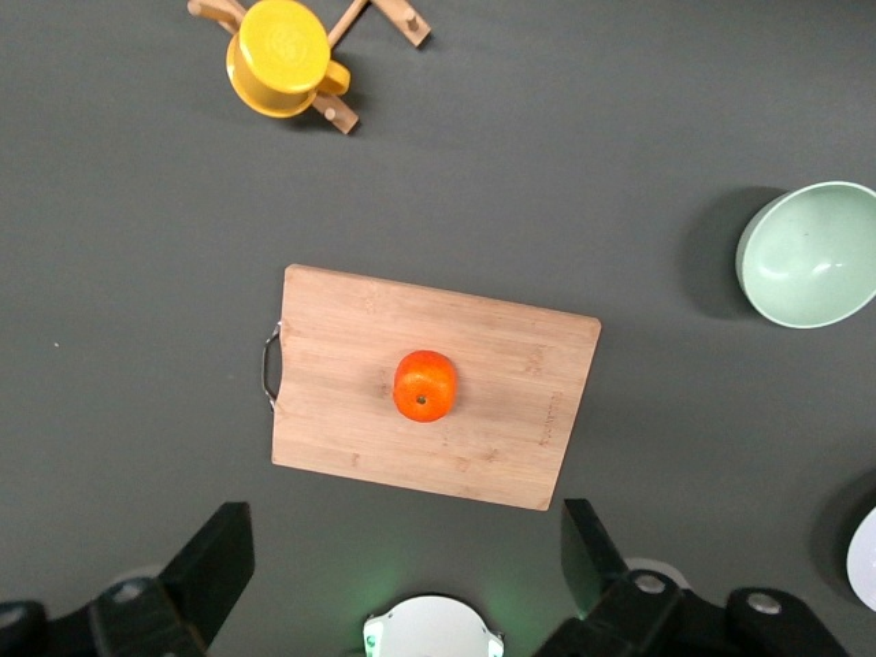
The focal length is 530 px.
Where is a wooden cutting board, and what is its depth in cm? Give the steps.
Pixel: (342, 411)
Edge pixels: (282, 364), (575, 416)
Size in the image = sqrt((575 - 282)^2 + (416 - 364)^2) = 298 px
Real size: about 32.4 cm
Distance from the camera = focal length * real size / size in the image = 530 * 32.4 / 298 = 57.6 cm
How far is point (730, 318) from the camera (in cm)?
55.2
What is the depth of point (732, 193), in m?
0.512
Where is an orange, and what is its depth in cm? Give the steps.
Pixel: (426, 385)
Edge pixels: (425, 351), (425, 422)
Size in the image = 422 - 351 = 71 px
Real size: about 7.2 cm
Distance from the camera = focal length * real size / size in the image = 530 * 7.2 / 71 = 53.7 cm
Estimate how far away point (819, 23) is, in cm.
46.4
